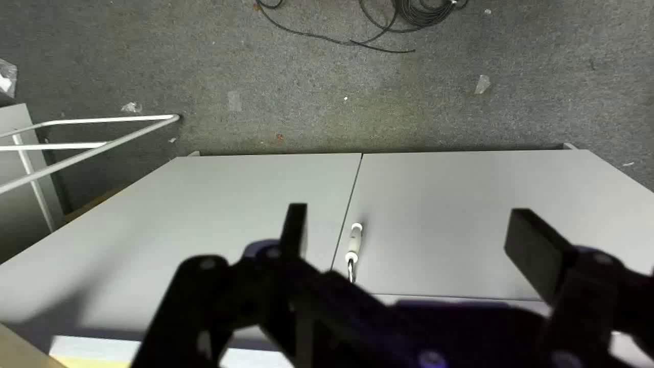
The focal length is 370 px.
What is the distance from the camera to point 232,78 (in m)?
1.309

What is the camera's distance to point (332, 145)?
1.327m

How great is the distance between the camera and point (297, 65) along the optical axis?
1252mm

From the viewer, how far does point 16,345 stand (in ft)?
1.444

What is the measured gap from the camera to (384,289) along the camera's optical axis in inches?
21.53

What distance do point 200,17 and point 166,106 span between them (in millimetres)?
349

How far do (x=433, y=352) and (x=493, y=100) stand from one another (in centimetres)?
124.4

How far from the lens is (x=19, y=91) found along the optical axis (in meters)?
1.476

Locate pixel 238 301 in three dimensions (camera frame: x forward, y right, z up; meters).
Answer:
(0.111, -0.027, -0.035)

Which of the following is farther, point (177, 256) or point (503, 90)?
point (503, 90)

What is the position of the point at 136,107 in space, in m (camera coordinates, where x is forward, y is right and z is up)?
(1.411, -0.728, 0.289)

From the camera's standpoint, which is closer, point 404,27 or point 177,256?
point 177,256

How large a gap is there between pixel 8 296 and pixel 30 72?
1.191m

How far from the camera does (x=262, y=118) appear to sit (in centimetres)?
133.9

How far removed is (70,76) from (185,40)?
1.652ft

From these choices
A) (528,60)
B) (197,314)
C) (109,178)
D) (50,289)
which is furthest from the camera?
(109,178)

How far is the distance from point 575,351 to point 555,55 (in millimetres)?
1270

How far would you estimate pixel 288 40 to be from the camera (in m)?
1.231

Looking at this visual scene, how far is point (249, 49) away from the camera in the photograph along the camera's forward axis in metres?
1.264

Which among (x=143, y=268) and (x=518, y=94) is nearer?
(x=143, y=268)

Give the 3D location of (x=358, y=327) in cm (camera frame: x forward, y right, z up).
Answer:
(7.9, 0.6, -3.0)

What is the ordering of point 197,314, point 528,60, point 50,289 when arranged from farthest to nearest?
point 528,60 > point 50,289 > point 197,314

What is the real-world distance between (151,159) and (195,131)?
23.6 centimetres
